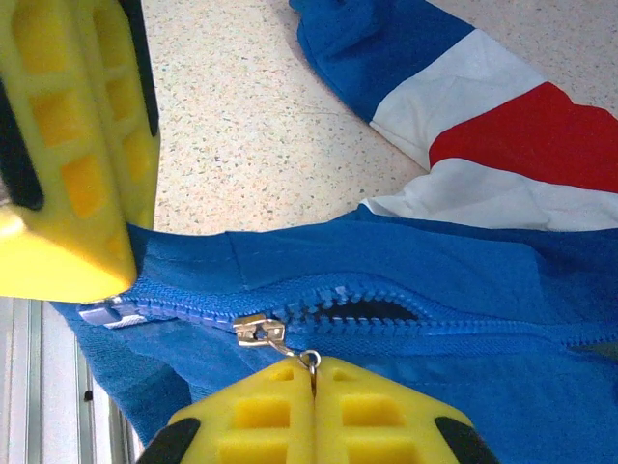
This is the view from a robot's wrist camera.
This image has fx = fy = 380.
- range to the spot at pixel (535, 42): 38 centimetres
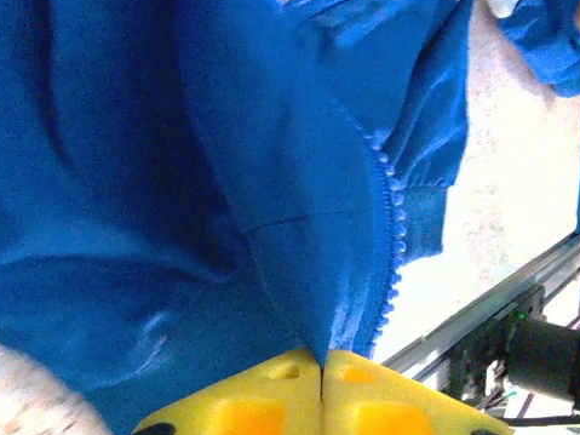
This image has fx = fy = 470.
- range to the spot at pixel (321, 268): 10 centimetres
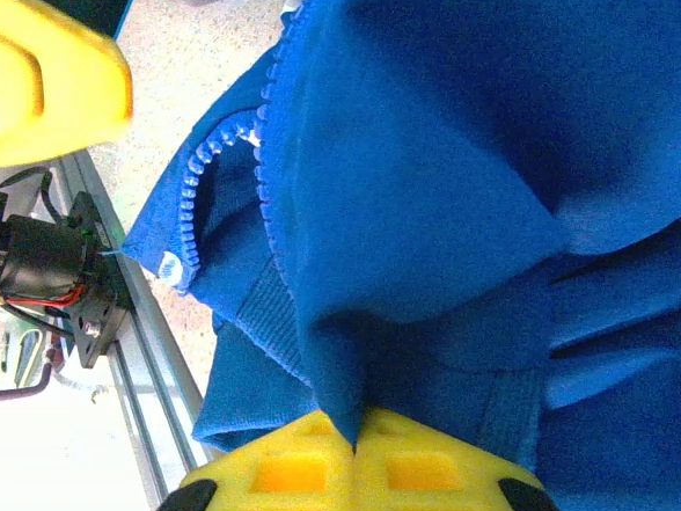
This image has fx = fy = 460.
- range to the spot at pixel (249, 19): 30 centimetres
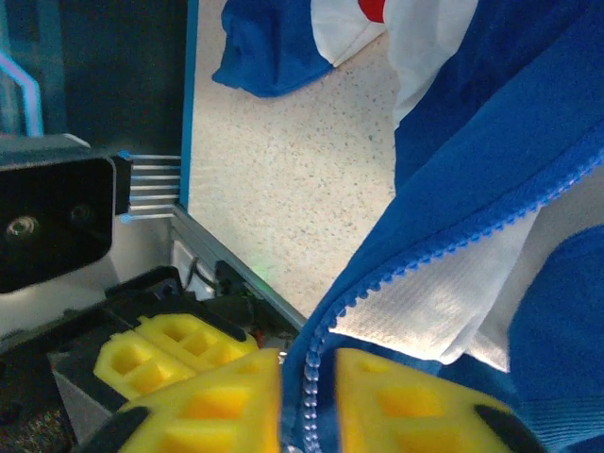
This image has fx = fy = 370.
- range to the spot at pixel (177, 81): 62 centimetres
